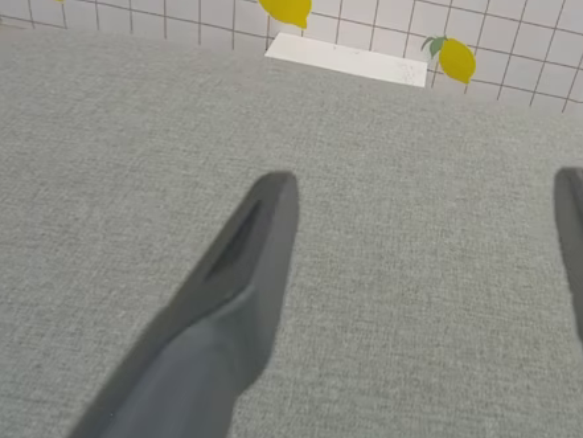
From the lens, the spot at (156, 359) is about 0.083 m away.
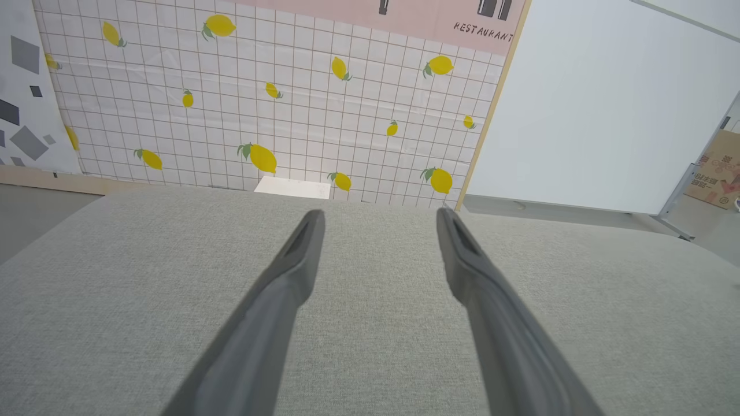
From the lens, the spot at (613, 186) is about 1.248 m away.
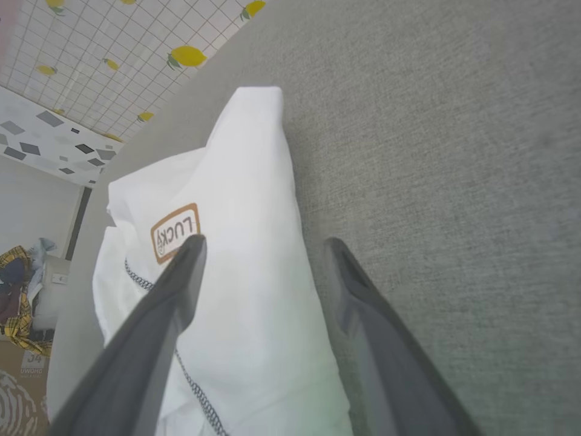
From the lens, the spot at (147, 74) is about 0.940 m away.
